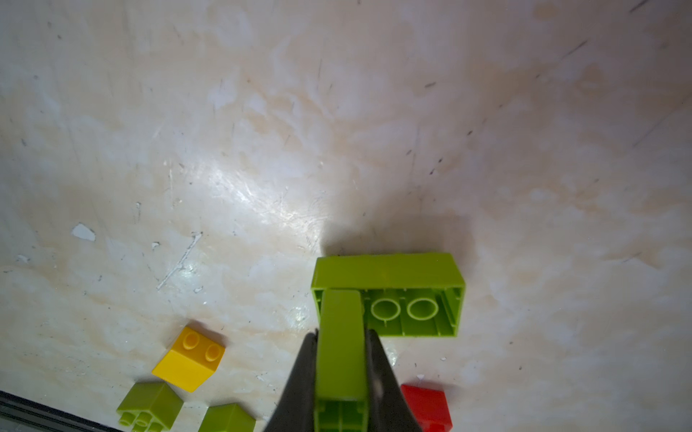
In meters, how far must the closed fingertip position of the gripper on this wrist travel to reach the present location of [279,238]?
0.06

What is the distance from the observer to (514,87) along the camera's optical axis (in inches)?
3.35

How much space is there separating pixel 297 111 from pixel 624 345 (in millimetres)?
214

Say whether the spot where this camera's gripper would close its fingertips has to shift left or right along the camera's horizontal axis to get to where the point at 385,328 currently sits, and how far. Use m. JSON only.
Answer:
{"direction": "right", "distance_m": 0.022}

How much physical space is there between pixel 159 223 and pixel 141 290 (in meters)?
0.06

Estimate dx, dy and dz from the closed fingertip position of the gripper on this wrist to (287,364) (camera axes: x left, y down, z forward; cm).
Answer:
(3.7, 5.6, 8.0)

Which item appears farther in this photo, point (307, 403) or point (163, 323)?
point (163, 323)

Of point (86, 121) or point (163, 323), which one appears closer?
point (86, 121)

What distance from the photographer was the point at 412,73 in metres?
0.09

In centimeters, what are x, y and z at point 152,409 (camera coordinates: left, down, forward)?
(14.5, 14.8, 19.0)

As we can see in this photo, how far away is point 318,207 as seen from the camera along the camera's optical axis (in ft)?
0.37

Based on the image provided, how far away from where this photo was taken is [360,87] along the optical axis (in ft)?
0.29

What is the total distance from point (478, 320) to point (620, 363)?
3.65 inches

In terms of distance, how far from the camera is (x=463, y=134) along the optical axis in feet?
0.31

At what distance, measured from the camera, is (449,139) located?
0.311ft

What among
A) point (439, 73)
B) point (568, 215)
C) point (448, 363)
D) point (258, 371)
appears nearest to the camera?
point (439, 73)

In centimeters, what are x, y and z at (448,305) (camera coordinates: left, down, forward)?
(-5.2, 4.3, 11.4)

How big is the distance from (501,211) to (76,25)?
0.591ft

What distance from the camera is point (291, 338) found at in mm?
161

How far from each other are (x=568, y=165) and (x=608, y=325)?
0.10m

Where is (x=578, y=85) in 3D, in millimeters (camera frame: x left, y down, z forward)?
(-83, -39, 83)

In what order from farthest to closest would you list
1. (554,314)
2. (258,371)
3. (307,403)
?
(258,371) → (554,314) → (307,403)

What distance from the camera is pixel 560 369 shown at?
0.15 meters

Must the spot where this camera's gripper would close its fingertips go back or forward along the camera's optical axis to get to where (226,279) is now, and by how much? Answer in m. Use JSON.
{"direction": "forward", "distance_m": 0.046}

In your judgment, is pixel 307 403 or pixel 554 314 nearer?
pixel 307 403

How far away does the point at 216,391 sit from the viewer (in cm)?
20.2

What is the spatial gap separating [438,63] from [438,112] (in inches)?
0.60
